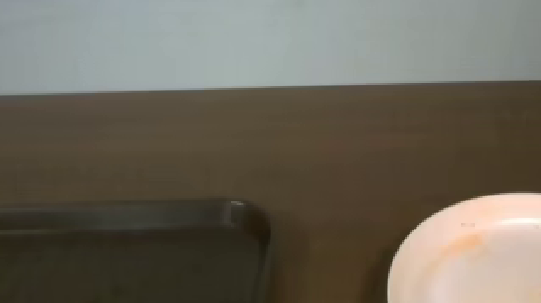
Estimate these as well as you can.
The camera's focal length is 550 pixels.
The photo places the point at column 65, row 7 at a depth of 64.1 cm.
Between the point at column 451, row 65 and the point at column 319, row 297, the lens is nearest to the point at column 319, row 297.
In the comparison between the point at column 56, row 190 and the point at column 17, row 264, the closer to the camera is the point at column 17, row 264.
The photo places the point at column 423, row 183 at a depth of 43.5 cm.
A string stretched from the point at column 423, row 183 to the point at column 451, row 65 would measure 21.4 cm.
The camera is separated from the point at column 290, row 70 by 62.9 cm.
